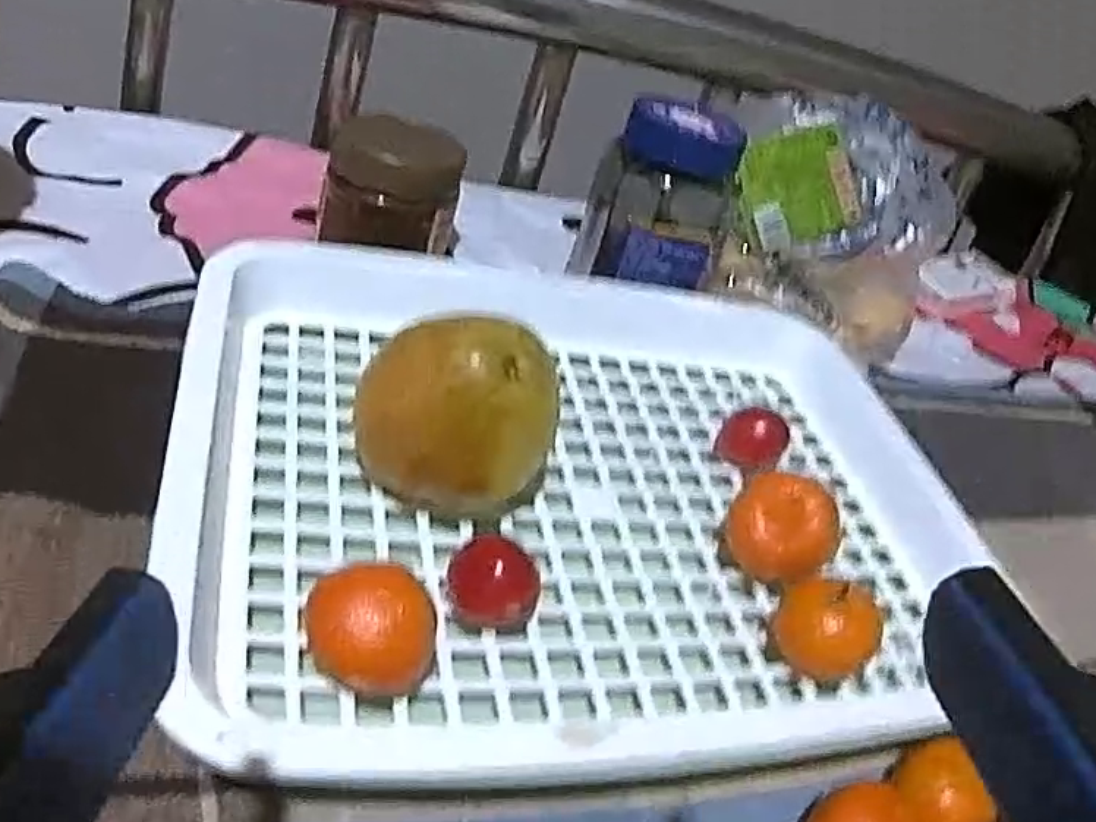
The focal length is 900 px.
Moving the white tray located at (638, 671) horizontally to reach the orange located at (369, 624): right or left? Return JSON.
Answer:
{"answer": "left"}
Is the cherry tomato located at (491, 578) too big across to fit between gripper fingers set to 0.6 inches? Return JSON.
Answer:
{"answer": true}
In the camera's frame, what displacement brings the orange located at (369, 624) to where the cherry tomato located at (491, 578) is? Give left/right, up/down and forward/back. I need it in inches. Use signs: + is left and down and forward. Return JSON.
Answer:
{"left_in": -1.2, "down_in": -0.1, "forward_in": 1.5}
